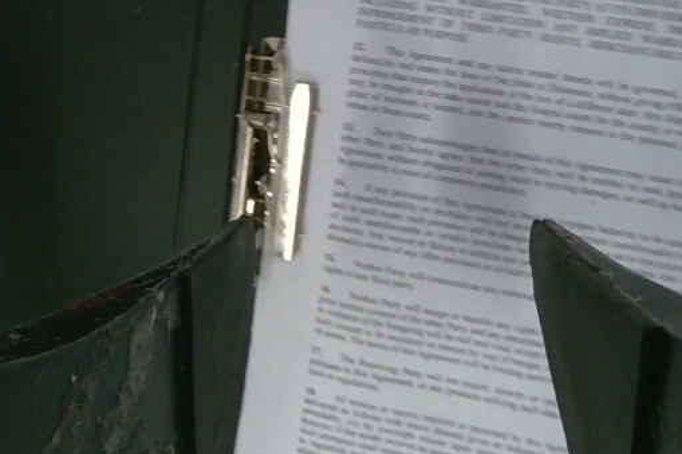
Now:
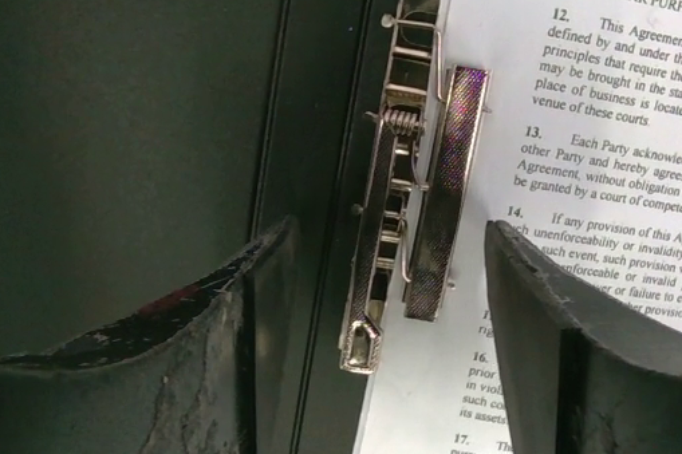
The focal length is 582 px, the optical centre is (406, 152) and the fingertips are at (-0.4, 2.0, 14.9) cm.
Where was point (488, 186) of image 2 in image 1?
[320, 164]
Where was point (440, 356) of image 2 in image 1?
[297, 286]
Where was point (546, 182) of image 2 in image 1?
[359, 161]
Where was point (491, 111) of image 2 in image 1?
[318, 113]
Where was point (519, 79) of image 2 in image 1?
[335, 90]
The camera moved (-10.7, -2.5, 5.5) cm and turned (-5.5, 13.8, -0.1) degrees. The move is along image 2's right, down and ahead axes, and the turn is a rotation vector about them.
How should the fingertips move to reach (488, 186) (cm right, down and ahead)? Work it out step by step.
In image 1: (320, 164)
Lens distortion: small
Without the rotation = (320, 164) rotated by (5.5, -13.8, 0.1) degrees = (168, 106)
Disparity in x = 168 - 488 = -320 px
Pixels from centre = 168 - 406 = -238 px
Depth = (focal length * move right - pixels from centre * move ahead) / disparity = (582 * (-10.7) - (-238) * 5.5) / (-320) = (-6227.4 - (-1309)) / (-320) = -4918.4 / (-320) = 15.4 cm
Right of the camera = (x - centre x) * depth / focal length = (488 - 406) * 15.4 / 582 = 2.2 cm
Down from the camera = (y - centre y) * depth / focal length = (186 - 152) * 15.4 / 582 = 0.9 cm
Offset = (right, down, depth) - fingertips = (2.2, 0.9, 15.4) - (-0.4, 2.0, 14.9) = (2.6, -1.1, 0.5) cm
Between the fingers? maybe
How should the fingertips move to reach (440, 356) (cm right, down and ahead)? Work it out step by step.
In image 1: (297, 286)
Lens distortion: small
Without the rotation = (297, 286) rotated by (5.5, -13.8, 0.1) degrees = (145, 236)
Disparity in x = 145 - 440 = -295 px
Pixels from centre = 145 - 406 = -261 px
Depth = (focal length * move right - pixels from centre * move ahead) / disparity = (582 * (-10.7) - (-261) * 5.5) / (-295) = (-6227.4 - (-1435.5)) / (-295) = -4791.9 / (-295) = 16.2 cm
Right of the camera = (x - centre x) * depth / focal length = (440 - 406) * 16.2 / 582 = 0.9 cm
Down from the camera = (y - centre y) * depth / focal length = (356 - 152) * 16.2 / 582 = 5.7 cm
Offset = (right, down, depth) - fingertips = (0.9, 5.7, 16.2) - (-0.4, 2.0, 14.9) = (1.3, 3.7, 1.3) cm
Between the fingers? no
